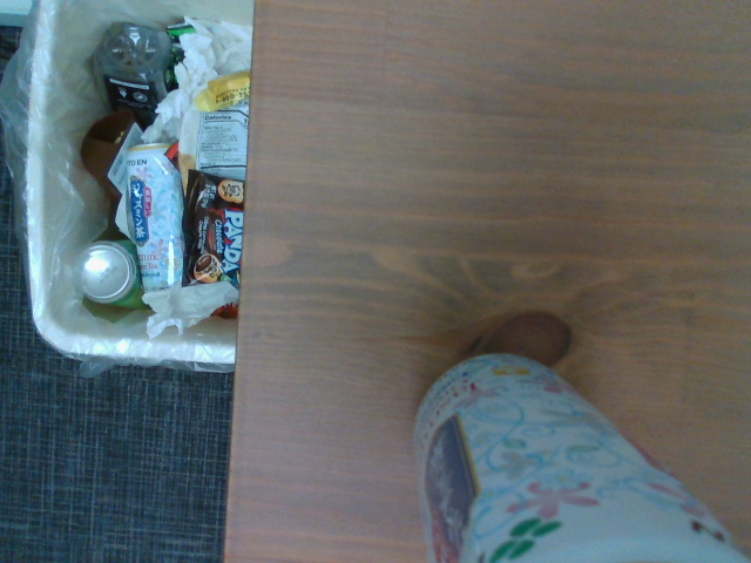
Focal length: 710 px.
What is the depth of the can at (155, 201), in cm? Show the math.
Real span: about 13.6 cm
Edges: (155, 144), (155, 290)
Apparent span = 290 - 144 = 146 px
Depth = focal length * real span / apparent span = 710 * 13.6 / 146 = 66.1 cm
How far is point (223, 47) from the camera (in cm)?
63.6
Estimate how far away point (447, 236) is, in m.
0.23
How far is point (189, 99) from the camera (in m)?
0.63
